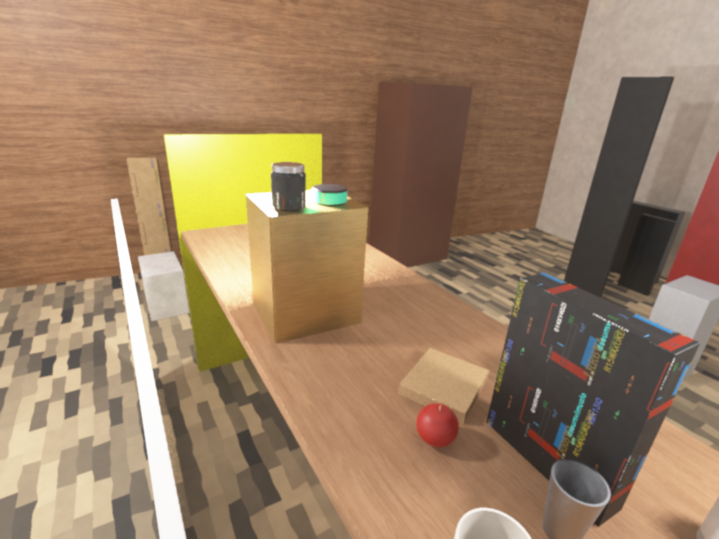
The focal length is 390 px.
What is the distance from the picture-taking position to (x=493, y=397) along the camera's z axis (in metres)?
0.71

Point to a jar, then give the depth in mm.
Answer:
(288, 186), 827 mm

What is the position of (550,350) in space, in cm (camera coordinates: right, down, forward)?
(28.5, 12.1, 58.8)

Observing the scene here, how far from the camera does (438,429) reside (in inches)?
25.54

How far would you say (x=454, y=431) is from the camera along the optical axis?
655 mm

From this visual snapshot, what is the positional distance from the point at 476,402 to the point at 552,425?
0.19 m

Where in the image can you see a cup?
(569, 510)

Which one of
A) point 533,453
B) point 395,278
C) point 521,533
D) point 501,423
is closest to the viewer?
point 521,533

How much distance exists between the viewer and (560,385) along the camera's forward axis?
58.3cm

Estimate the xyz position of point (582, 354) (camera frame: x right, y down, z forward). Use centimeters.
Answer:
(30.8, 11.7, 54.3)

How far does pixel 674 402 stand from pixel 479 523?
1.95m

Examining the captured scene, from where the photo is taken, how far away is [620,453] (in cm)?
51.7

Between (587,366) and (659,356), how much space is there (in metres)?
0.10

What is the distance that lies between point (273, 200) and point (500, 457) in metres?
0.66

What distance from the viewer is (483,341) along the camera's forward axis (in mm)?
987

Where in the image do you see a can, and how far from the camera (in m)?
(329,194), 0.898 m

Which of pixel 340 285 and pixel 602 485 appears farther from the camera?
pixel 340 285

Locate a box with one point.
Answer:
(444, 383)

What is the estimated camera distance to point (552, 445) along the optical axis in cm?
61.2

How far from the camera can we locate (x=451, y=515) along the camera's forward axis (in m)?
0.57

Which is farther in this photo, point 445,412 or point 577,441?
point 445,412
